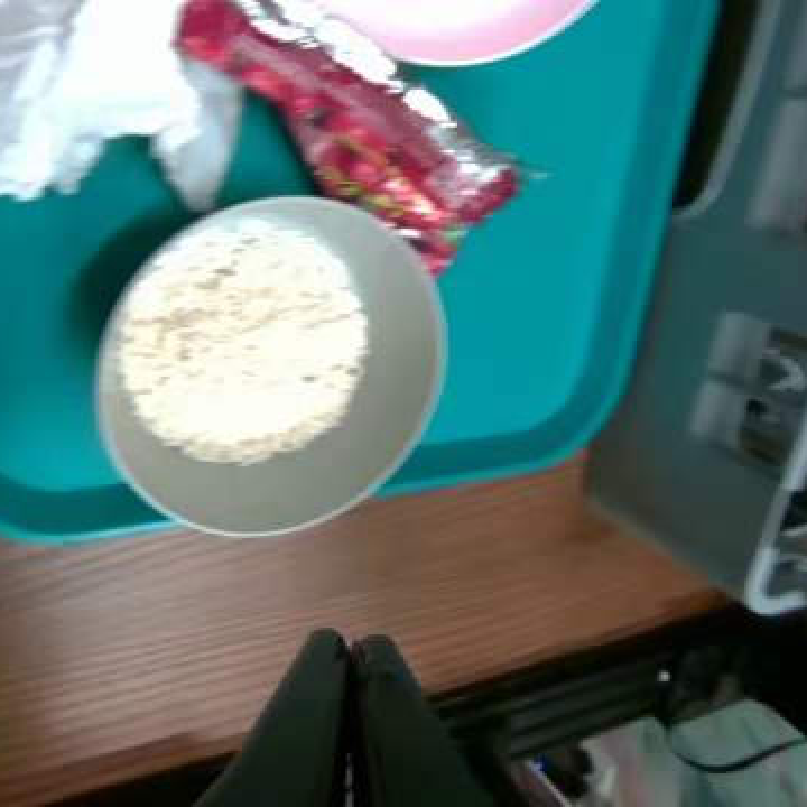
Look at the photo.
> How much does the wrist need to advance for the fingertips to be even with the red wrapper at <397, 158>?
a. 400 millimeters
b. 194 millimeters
b
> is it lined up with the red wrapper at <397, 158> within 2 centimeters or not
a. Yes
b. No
b
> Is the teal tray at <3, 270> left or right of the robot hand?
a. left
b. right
a
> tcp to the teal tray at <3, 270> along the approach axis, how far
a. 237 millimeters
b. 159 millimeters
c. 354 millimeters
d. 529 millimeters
b
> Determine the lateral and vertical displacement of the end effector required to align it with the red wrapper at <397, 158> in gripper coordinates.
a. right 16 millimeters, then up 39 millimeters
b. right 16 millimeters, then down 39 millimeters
a
